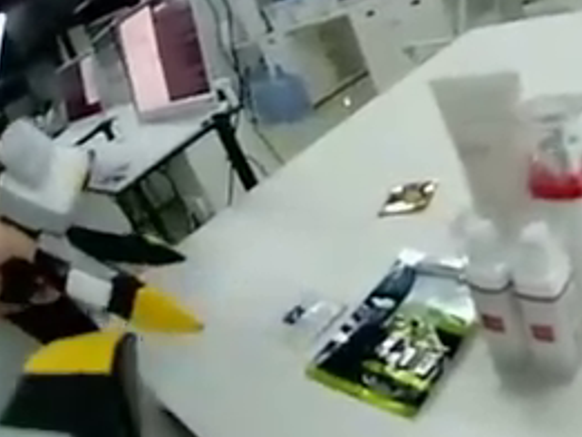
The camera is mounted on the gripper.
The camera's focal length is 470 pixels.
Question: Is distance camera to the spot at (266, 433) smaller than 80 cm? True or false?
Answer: true

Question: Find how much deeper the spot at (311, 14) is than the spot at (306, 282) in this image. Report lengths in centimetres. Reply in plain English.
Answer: The depth of the spot at (311, 14) minus the depth of the spot at (306, 282) comes out to 311 cm.

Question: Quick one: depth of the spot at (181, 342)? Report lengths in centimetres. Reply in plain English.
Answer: The spot at (181, 342) has a depth from the camera of 49 cm.

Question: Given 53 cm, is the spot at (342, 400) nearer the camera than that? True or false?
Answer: true

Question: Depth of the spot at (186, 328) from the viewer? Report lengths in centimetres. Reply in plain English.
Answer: In this image, the depth of the spot at (186, 328) is roughly 33 cm.

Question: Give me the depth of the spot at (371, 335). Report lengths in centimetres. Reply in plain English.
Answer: The distance between the lens and the spot at (371, 335) is 37 cm.

